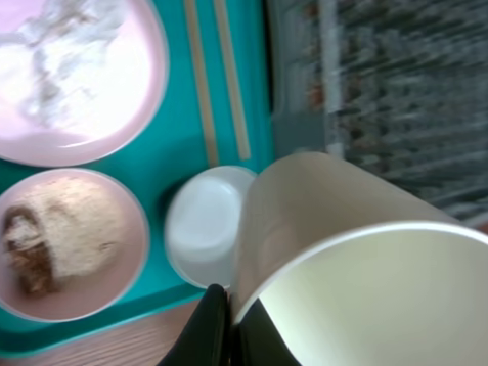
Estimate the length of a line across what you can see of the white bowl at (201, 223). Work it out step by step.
Actual span ≈ 11.9 cm
Edges: (191, 283), (217, 167)
Span in the image = √((217 − 191)² + (283 − 167)²) = 119 px
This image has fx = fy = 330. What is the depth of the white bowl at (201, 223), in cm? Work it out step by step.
Distance from the camera = focal length × actual span / span in the image = 330 × 11.9 / 119 = 33.0 cm
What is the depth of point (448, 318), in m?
0.10
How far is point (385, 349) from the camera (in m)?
0.11
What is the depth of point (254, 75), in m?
0.36
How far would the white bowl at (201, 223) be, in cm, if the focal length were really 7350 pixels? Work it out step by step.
Distance from the camera = focal length × actual span / span in the image = 7350 × 11.9 / 119 = 735.0 cm
